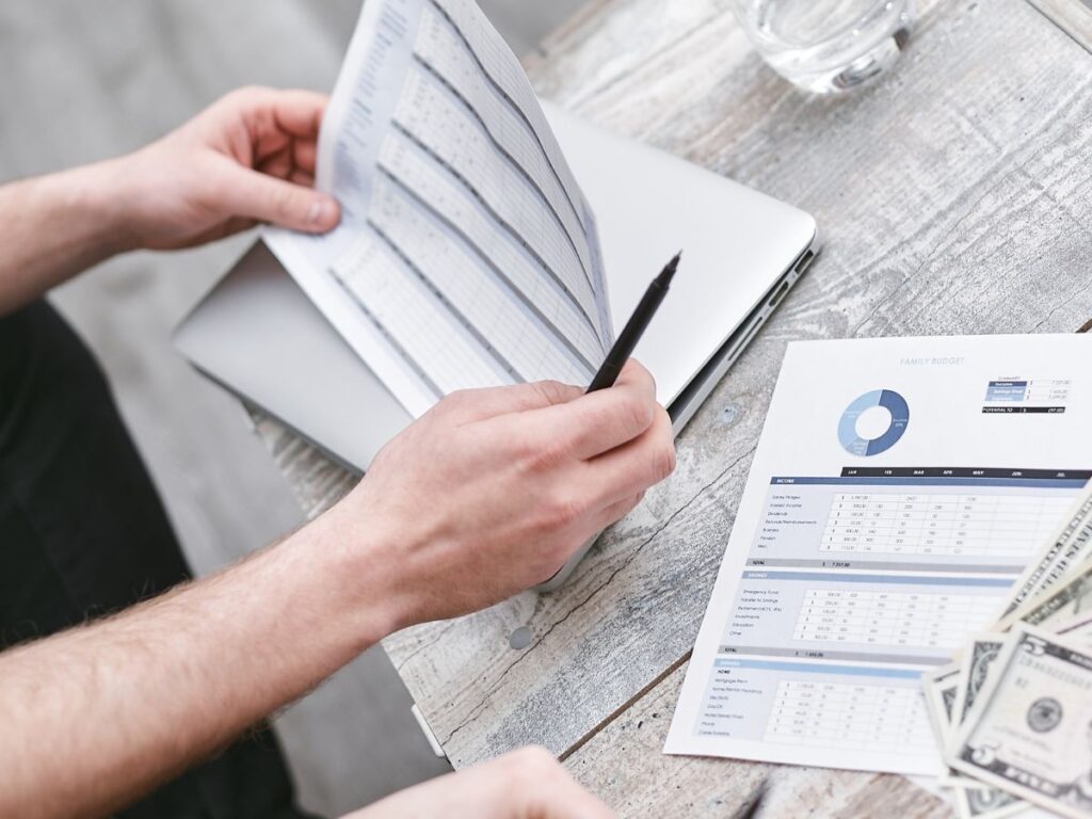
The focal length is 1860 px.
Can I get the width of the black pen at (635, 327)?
1.0 centimeters.
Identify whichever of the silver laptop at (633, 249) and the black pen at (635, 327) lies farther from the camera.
The silver laptop.
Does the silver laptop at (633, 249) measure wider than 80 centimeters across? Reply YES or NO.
NO.
